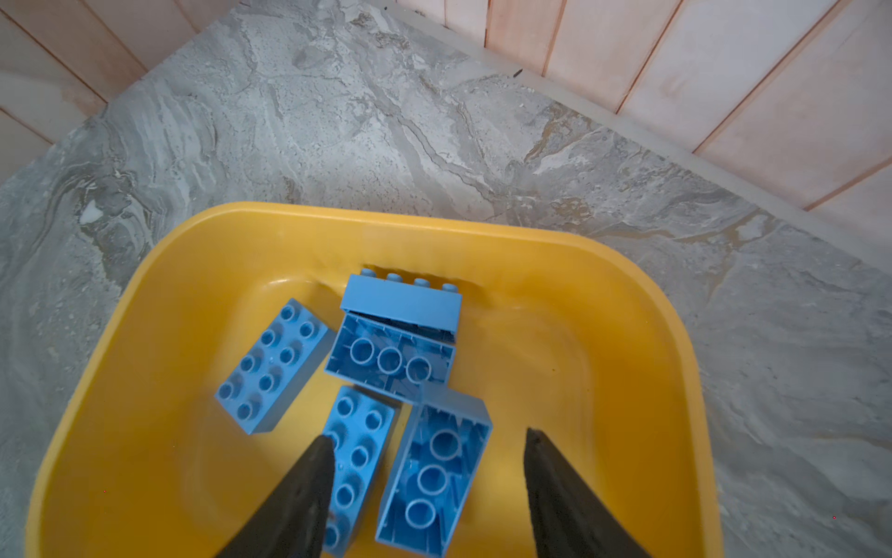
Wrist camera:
Input: real length of the blue brick @ (385, 359)?
Output: 0.063 m
Input: Please estimate how far the blue lego @ (283, 359) lies from the yellow tub @ (574, 355).
Output: 0.160 m
Input: how far away is the blue brick @ (385, 359) from the camera in this shot
Output: 0.167 m
Input: What is the depth value of the blue lego @ (283, 359)?
Output: 0.169 m
